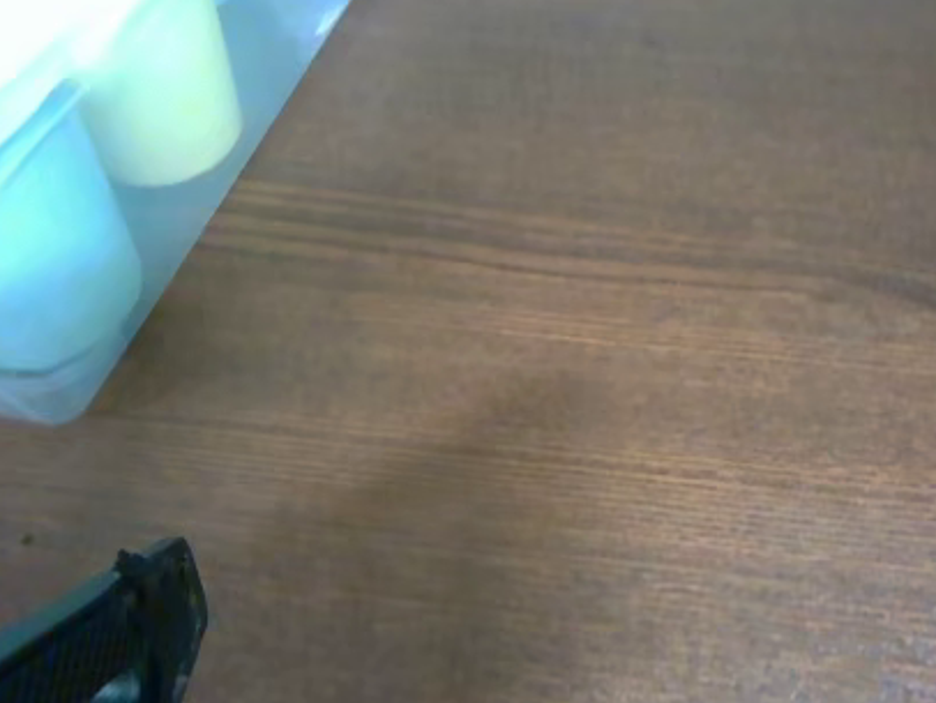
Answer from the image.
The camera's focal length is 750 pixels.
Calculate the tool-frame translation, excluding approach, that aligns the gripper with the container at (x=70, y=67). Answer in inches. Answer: 4.9 inches to the left; 1.9 inches up
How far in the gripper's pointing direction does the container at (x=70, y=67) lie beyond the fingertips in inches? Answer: 4.7 inches
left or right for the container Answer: left
